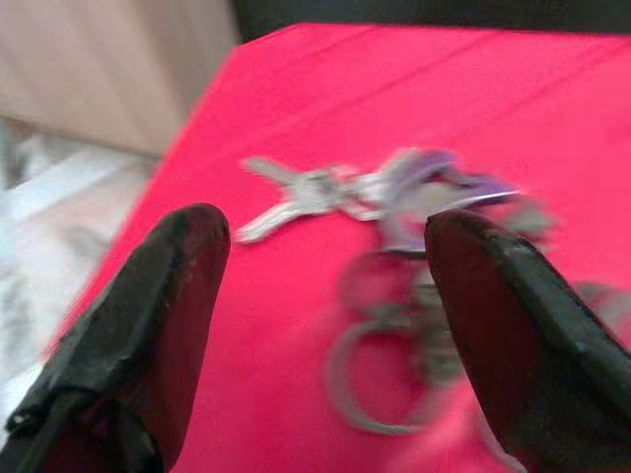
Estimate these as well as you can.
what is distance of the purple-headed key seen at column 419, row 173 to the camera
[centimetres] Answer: 15.0
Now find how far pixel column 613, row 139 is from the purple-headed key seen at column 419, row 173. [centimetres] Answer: 8.1
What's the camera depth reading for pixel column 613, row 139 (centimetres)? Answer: 15.8
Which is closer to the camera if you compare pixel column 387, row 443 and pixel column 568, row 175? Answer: pixel column 387, row 443
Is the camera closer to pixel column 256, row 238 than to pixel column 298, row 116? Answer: Yes
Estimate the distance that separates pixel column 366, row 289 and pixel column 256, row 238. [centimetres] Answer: 4.4
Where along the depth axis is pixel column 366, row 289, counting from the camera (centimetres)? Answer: 12.9
